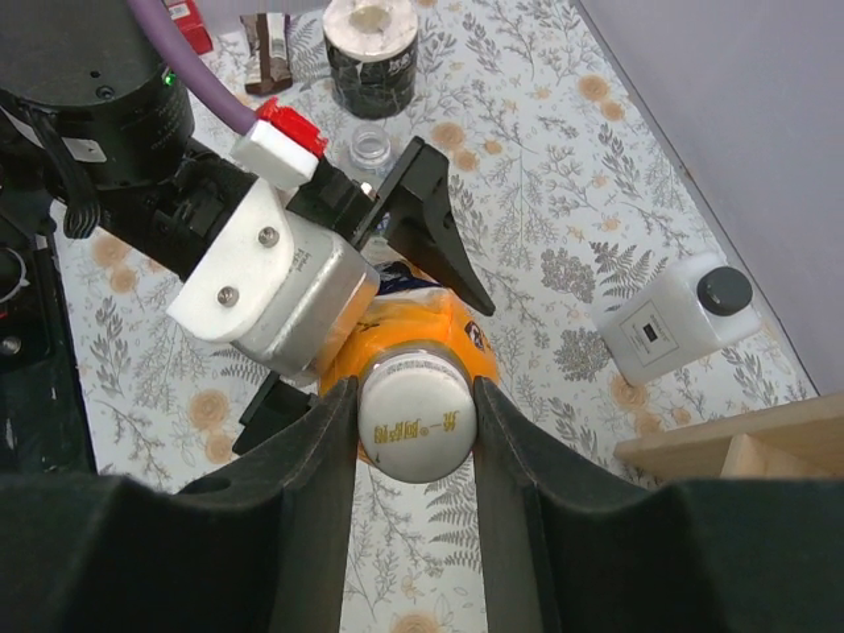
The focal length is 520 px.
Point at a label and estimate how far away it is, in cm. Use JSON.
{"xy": [646, 330], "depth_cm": 46.2}
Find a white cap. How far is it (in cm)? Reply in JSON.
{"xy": [417, 421], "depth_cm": 12.6}
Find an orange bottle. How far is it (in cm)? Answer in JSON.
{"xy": [417, 350], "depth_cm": 14.0}
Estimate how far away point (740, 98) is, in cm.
53.9
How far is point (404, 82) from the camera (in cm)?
58.6
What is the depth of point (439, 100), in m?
0.640
